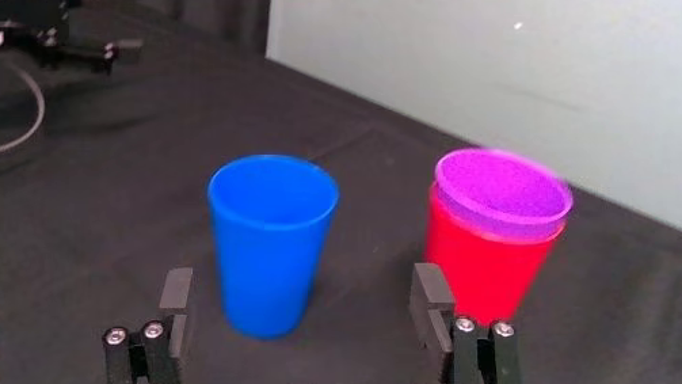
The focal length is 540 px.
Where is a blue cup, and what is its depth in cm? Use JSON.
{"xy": [273, 240], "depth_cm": 24.4}
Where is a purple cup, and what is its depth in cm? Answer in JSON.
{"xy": [502, 192], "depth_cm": 29.7}
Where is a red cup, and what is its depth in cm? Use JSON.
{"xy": [486, 269], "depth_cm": 25.5}
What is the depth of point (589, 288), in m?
0.336
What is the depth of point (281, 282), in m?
0.261
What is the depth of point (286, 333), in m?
0.289
